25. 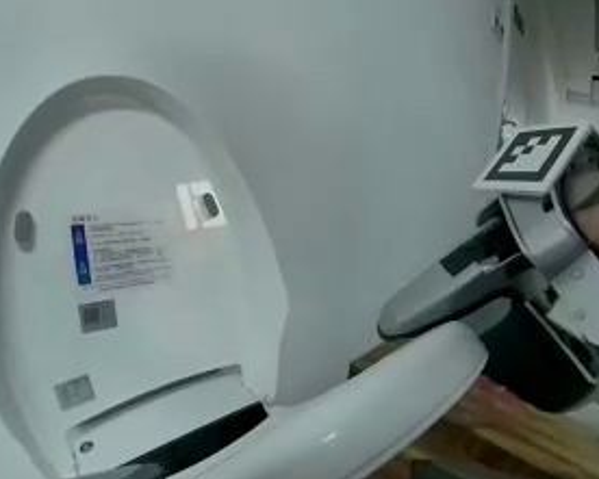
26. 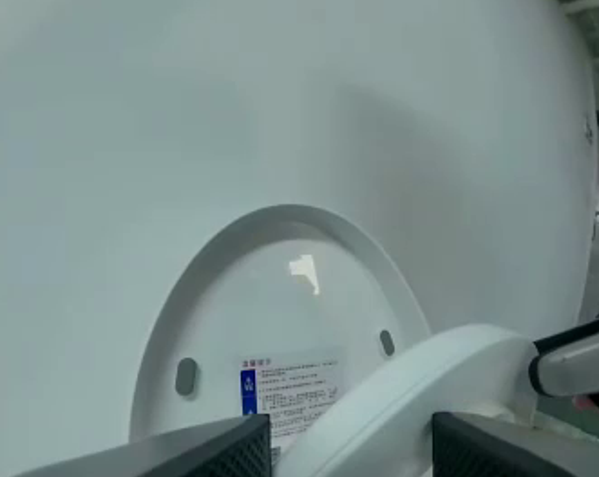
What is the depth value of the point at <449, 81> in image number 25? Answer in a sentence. The range from the camera to the point at <449, 81> in image number 25 is 47.5 inches.
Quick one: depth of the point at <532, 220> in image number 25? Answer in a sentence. Looking through the camera, the point at <532, 220> in image number 25 is about 6.4 inches away.
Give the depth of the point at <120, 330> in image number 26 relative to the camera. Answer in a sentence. Measured from the camera, the point at <120, 330> in image number 26 is 11.6 inches away.
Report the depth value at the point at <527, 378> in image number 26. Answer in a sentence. Relative to the camera, the point at <527, 378> in image number 26 sits at a depth of 3.6 inches.
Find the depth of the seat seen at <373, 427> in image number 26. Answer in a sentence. Seen from the camera, the seat seen at <373, 427> in image number 26 lies at a depth of 2.8 inches.
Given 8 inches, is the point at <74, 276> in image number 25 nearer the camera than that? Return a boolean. False
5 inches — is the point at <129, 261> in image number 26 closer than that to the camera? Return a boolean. False
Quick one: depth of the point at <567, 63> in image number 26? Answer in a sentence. The point at <567, 63> in image number 26 lies at roughly 35.3 inches from the camera.
